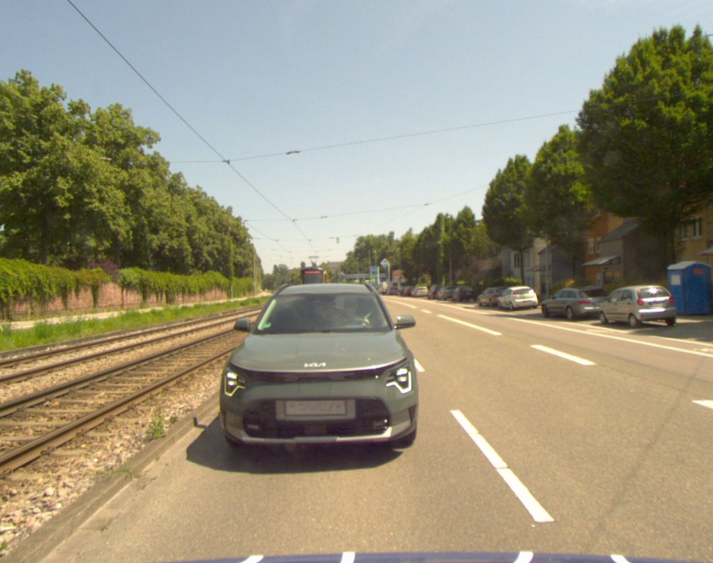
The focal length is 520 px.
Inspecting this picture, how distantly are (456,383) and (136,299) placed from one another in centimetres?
3414

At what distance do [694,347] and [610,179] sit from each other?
13116 mm

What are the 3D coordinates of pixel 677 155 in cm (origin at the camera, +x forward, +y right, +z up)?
(2417, 1459, 571)

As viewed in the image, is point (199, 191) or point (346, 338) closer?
point (346, 338)

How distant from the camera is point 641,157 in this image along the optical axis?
2356 centimetres

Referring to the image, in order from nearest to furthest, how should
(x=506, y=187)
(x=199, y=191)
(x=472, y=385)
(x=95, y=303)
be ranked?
(x=472, y=385) < (x=95, y=303) < (x=506, y=187) < (x=199, y=191)

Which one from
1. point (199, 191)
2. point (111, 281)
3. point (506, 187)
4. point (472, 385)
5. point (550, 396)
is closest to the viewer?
point (550, 396)

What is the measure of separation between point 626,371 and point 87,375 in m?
10.5

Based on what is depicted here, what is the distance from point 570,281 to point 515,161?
54.9 feet

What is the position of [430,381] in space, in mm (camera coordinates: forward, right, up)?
(8816, 1246, -1697)

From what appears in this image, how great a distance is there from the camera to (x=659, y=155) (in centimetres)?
2314

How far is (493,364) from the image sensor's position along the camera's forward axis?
34.5 feet

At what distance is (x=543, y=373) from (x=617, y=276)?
1003 inches

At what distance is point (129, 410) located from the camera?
717cm

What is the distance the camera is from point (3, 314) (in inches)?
883

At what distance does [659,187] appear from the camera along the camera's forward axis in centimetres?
2423

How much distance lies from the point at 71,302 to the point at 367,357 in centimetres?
2815

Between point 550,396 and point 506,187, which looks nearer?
point 550,396

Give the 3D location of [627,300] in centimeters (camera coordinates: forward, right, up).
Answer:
(1919, 986, -72)

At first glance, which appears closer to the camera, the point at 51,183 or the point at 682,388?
the point at 682,388

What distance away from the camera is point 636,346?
1381cm

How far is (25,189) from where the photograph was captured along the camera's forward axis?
3203 cm

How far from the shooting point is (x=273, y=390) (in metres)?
4.22
